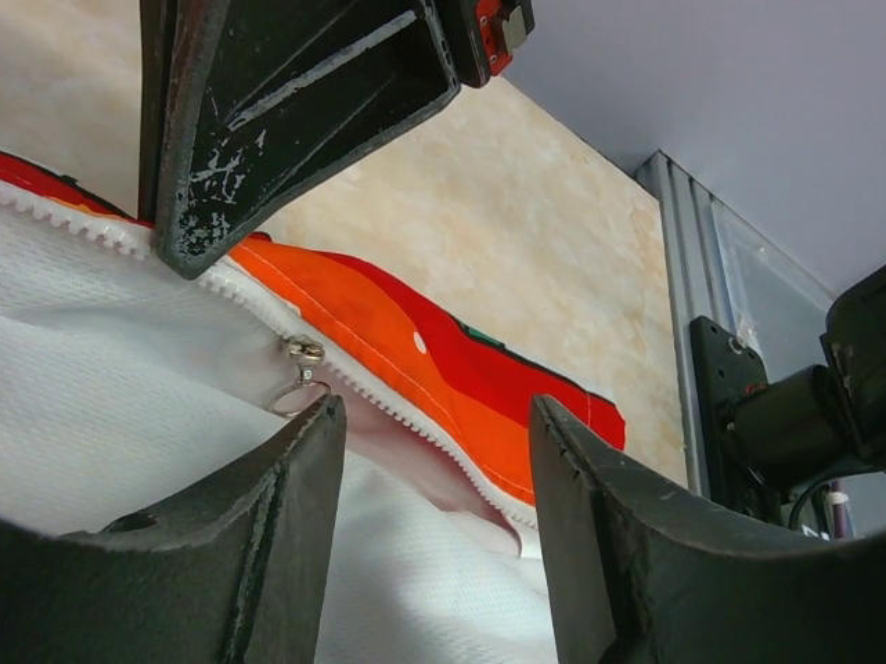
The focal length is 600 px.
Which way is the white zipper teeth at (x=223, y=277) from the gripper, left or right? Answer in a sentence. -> Relative to the gripper, the white zipper teeth at (x=223, y=277) is on the left.
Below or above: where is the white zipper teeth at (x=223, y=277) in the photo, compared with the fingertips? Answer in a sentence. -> The white zipper teeth at (x=223, y=277) appears above the fingertips in the photo.
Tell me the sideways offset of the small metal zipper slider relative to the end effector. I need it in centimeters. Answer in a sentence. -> Measured sideways from the fingers, the position of the small metal zipper slider is 3.7 cm left.
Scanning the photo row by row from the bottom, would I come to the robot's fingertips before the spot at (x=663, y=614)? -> No.
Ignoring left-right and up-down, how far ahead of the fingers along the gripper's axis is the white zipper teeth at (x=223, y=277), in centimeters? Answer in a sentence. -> In the pointing direction, the distance still to close between the jaws and the white zipper teeth at (x=223, y=277) is 2.5 cm.
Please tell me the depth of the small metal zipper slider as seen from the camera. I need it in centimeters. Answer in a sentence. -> The small metal zipper slider appears at a camera distance of 17.1 cm.
